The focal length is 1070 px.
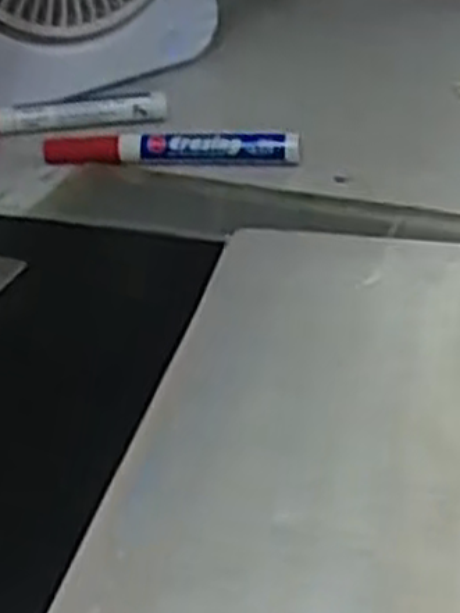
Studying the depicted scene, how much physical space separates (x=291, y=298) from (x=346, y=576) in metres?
0.158

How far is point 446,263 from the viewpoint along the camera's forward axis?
474 millimetres

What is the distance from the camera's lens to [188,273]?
514 mm

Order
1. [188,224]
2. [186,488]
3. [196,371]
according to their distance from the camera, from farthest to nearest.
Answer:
1. [188,224]
2. [196,371]
3. [186,488]

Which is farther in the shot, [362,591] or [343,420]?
[343,420]

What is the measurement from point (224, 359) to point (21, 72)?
30.5cm

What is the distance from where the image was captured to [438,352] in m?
0.425

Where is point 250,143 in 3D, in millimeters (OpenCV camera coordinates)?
(11, -88, 573)

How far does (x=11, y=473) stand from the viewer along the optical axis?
48.9 centimetres

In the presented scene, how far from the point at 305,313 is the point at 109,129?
0.232 m

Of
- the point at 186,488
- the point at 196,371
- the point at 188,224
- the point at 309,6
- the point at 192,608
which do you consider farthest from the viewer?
the point at 309,6

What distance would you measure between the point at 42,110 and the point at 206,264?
0.184 metres

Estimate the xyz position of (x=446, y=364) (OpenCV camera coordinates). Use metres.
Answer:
(0.086, 0.023, 0.419)

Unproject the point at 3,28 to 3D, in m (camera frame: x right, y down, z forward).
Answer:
(-0.134, -0.164, 0.632)

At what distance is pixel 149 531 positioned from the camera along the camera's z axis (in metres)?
0.344

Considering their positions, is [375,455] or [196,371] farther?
[196,371]

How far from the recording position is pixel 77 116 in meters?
0.630

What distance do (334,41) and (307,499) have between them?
58.7 centimetres

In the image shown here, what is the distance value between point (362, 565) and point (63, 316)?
8.98 inches

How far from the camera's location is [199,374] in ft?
1.366

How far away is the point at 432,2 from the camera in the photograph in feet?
2.731

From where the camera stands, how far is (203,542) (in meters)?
0.338
